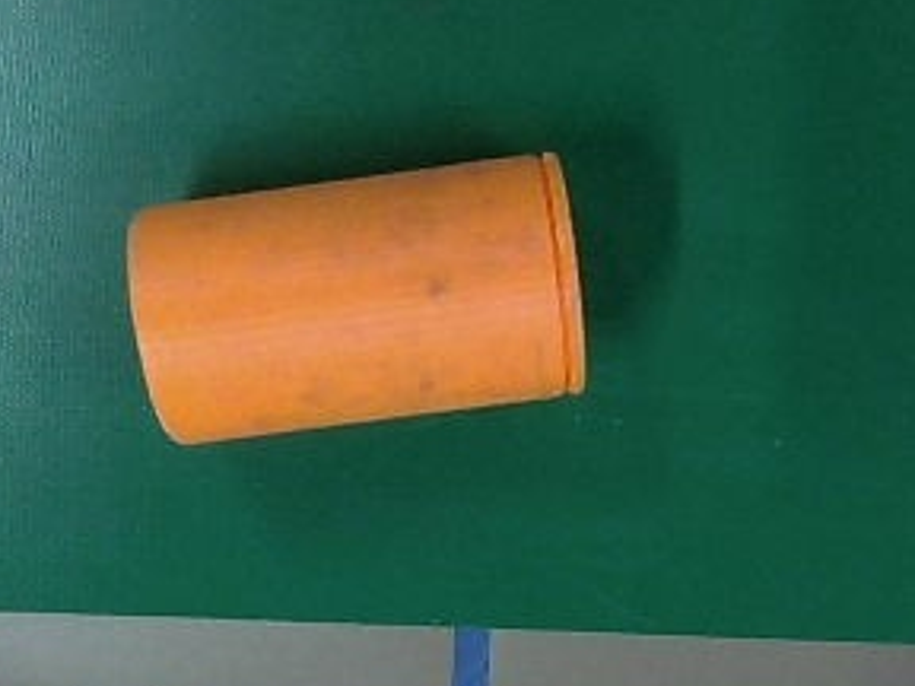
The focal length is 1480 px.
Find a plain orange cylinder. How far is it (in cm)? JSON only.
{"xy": [389, 296], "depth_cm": 26.3}
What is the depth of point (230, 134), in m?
0.29
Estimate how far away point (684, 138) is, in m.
0.29
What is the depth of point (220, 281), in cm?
26.3
